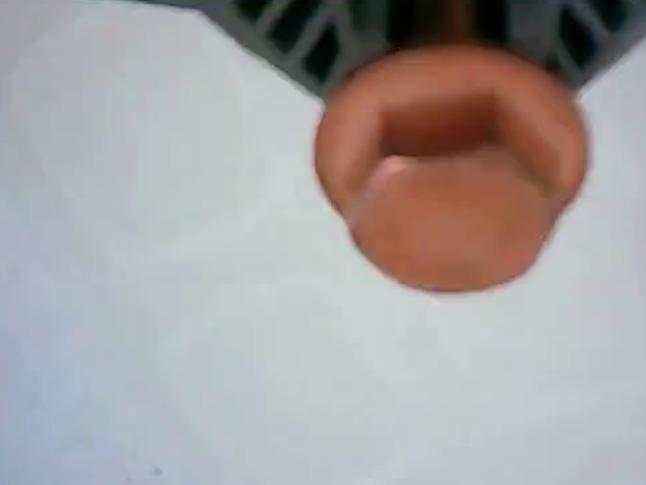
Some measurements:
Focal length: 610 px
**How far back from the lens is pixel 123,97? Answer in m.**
Maybe 0.246 m.

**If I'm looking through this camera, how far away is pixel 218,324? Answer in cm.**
Somewhere near 23.5 cm.

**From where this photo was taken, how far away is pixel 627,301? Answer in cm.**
31.0 cm.

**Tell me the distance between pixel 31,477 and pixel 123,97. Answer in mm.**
It comes to 146 mm.

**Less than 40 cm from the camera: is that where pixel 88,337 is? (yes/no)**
yes

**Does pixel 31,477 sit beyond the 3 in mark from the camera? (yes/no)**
yes

